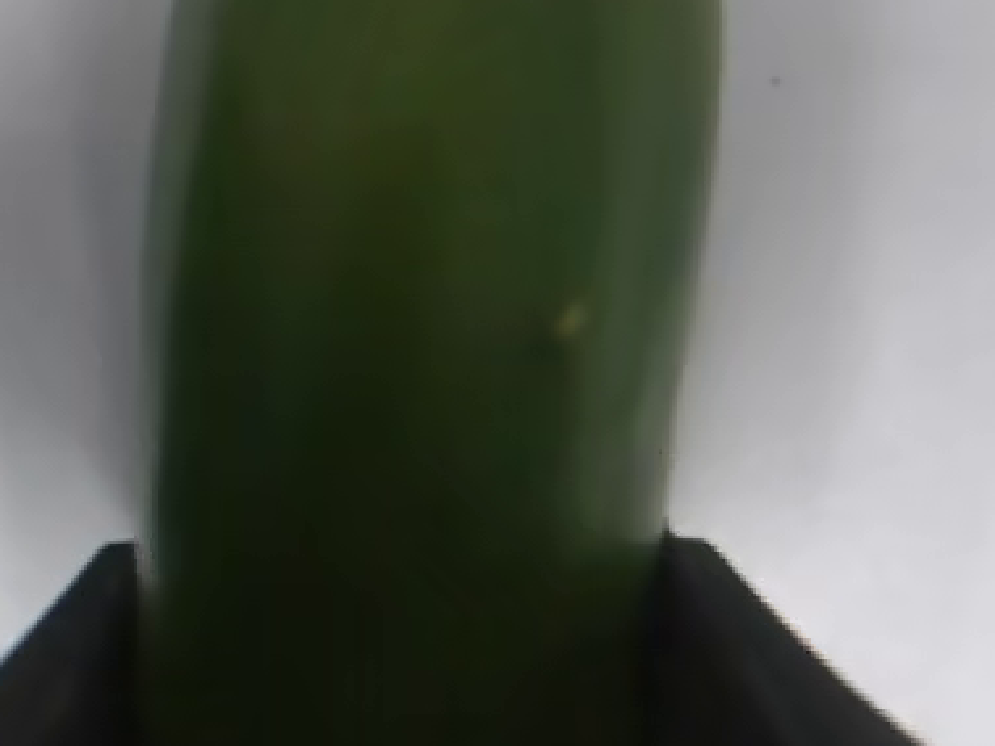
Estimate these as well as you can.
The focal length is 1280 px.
Sideways distance, fingertips to the cucumber at x=444, y=66? 0.3 centimetres right.
How much distance separates the camera from the cucumber at x=444, y=66? 8.8 centimetres.
